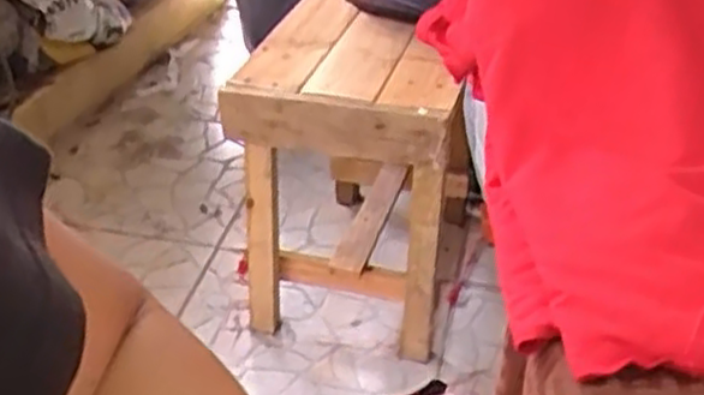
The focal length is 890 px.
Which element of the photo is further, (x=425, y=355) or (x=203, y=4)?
(x=203, y=4)

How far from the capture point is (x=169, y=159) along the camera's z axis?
5.902ft

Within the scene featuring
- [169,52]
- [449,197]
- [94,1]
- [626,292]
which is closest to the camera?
[626,292]

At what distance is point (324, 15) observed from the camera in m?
1.39

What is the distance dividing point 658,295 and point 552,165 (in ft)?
0.37

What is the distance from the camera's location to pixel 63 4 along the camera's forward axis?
5.783ft

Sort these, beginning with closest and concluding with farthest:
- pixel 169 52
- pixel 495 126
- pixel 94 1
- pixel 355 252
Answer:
pixel 495 126, pixel 355 252, pixel 94 1, pixel 169 52

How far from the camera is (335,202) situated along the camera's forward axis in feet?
5.68

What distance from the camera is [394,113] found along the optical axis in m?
1.09

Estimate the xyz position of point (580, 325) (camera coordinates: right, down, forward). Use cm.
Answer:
(10.7, 6.0, 42.1)

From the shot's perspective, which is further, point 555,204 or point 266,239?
point 266,239

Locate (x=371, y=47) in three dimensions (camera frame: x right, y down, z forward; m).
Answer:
(0.028, -0.210, 1.252)

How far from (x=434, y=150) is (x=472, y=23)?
0.51 metres

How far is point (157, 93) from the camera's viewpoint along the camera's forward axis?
2021 millimetres

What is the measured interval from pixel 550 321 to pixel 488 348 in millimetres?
1005

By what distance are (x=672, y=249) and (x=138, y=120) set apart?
5.208 ft

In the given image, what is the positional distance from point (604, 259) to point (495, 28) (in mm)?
207

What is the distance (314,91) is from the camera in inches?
45.23

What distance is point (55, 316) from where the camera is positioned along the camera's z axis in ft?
0.74

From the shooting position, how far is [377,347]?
136.5 cm

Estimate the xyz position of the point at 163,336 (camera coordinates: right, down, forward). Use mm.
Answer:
(-64, 47, 303)

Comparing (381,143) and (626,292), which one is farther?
(381,143)

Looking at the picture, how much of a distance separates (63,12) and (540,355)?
1536 mm
